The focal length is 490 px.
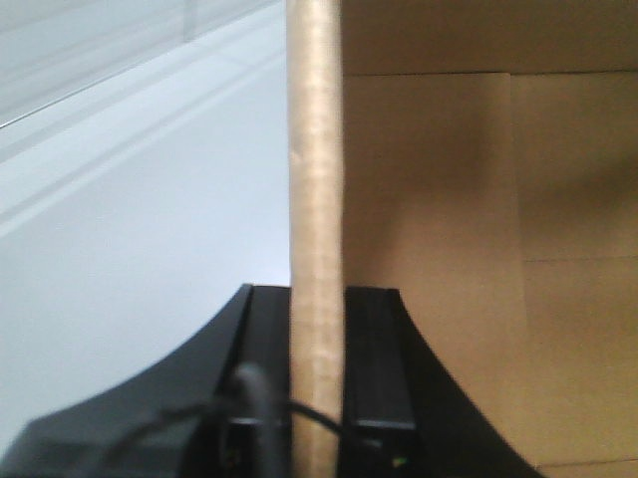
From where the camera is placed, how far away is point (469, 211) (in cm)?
32.4

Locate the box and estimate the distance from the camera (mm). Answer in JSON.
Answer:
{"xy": [439, 199], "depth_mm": 322}

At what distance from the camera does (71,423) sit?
0.064m

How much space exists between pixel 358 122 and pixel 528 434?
221 millimetres

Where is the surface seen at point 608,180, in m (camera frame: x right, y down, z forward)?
(0.203, -0.024, 0.337)

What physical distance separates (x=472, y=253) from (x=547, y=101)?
12.1 cm

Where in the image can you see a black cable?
[254,398]

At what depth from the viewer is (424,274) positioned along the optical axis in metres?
0.313

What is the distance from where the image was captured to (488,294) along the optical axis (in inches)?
12.64

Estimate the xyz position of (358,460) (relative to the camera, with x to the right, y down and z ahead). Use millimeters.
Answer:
(8, 40, 82)

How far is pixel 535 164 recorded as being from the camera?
0.339m

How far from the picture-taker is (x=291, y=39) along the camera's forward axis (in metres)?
0.103

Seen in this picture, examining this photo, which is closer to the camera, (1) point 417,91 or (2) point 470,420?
(2) point 470,420

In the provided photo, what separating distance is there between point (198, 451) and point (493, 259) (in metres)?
0.290

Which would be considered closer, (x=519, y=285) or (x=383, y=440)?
(x=383, y=440)

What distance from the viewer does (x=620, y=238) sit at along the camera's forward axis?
33.0 cm

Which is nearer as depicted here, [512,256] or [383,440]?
[383,440]

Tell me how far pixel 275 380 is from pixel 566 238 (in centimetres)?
29.5

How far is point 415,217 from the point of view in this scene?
31.9 centimetres
